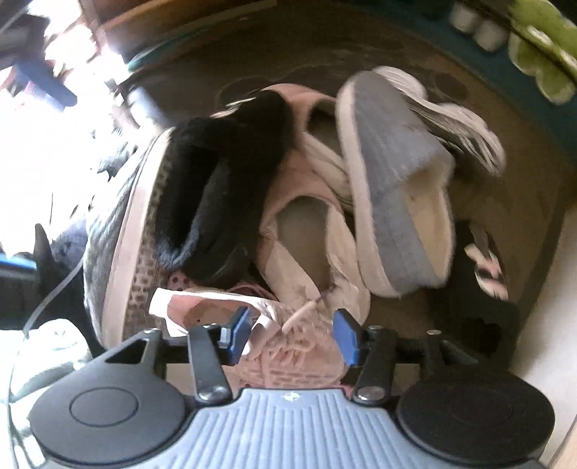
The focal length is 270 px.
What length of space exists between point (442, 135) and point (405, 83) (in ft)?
0.328

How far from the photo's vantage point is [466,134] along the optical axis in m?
0.277

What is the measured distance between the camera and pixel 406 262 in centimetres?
22.6

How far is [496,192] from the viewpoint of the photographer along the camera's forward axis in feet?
1.156

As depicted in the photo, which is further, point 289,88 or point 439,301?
point 289,88

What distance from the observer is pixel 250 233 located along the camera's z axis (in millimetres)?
223

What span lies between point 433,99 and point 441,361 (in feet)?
1.810

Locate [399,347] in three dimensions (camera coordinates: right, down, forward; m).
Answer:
(0.035, 0.032, 0.080)

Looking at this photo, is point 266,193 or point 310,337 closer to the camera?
point 310,337

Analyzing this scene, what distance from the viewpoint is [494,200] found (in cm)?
34.6

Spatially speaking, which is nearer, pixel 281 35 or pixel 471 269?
pixel 471 269

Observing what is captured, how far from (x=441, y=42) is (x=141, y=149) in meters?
0.836

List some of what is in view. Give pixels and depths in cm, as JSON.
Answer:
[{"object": "small pink shoe", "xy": [289, 347], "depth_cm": 17.8}]

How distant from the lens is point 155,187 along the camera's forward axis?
0.211 meters

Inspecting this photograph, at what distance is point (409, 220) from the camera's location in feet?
0.701

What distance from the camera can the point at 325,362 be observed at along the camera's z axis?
19.4 centimetres

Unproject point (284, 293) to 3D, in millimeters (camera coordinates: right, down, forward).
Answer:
(-7, 40, 244)

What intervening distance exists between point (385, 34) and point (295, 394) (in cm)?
83.0
